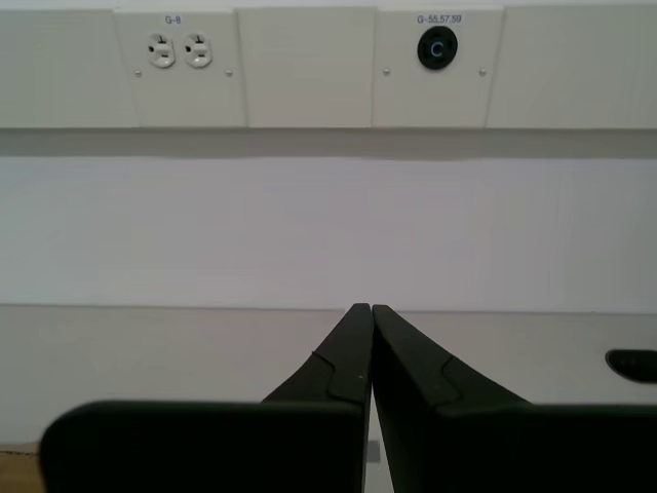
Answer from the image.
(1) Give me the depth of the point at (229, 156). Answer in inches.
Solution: 20.1 inches
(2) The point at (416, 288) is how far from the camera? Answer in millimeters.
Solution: 614 millimeters
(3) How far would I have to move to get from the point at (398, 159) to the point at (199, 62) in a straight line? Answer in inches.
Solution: 10.0 inches
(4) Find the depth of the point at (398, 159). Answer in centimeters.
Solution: 51.1 centimeters
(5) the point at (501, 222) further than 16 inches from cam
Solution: Yes
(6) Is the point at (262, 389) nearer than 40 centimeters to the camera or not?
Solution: No
